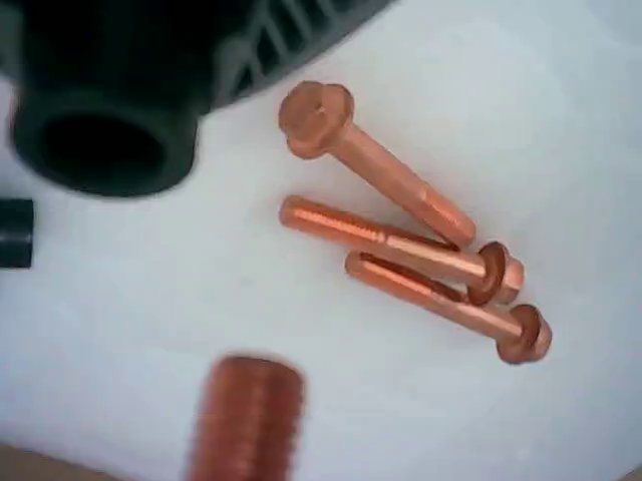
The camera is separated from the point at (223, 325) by 12.9 cm.
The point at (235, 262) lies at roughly 12.7 cm from the camera.
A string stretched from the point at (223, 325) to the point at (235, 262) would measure 1.8 cm.
